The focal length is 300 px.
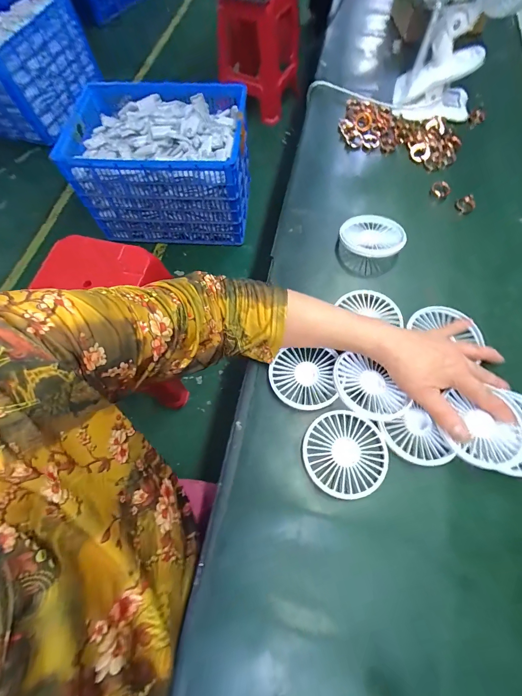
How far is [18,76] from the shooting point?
119.7 cm

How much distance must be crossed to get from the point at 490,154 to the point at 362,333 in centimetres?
44.0

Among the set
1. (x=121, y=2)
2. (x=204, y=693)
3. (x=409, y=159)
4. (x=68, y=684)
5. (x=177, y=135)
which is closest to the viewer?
(x=68, y=684)

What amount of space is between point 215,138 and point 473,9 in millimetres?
871

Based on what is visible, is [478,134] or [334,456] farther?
[478,134]

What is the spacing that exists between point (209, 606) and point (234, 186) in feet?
3.76

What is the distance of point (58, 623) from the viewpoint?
0.17m

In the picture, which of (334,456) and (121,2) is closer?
(334,456)

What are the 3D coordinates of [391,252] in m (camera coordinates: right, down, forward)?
(0.177, -0.130, 0.405)

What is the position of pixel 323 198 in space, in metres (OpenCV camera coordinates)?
(0.101, -0.243, 0.485)

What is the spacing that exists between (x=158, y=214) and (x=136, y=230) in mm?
140

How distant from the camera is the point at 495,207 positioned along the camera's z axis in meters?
0.45

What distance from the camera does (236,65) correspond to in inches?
65.16

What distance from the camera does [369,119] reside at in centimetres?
53.6

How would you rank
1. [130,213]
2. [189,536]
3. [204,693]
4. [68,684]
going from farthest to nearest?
[130,213] > [189,536] > [204,693] > [68,684]

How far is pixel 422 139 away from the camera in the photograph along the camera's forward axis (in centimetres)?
51.3

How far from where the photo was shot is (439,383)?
306 mm

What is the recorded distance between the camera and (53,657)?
161 millimetres

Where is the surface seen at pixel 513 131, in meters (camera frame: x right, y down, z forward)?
(0.413, -0.354, 0.488)

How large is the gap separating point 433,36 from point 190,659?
898 mm

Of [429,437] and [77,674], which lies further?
[429,437]

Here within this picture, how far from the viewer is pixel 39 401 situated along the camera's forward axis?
187 mm

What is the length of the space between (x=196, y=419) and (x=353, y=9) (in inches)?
45.77
